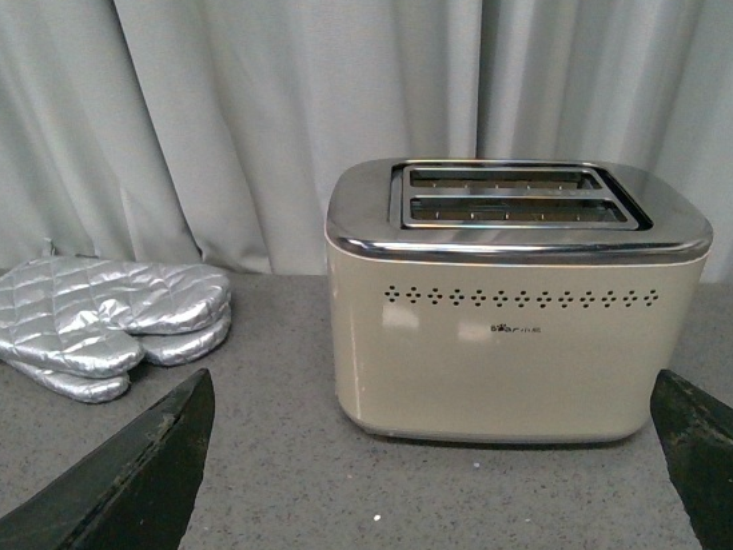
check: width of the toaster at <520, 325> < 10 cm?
no

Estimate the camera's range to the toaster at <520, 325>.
0.337 m

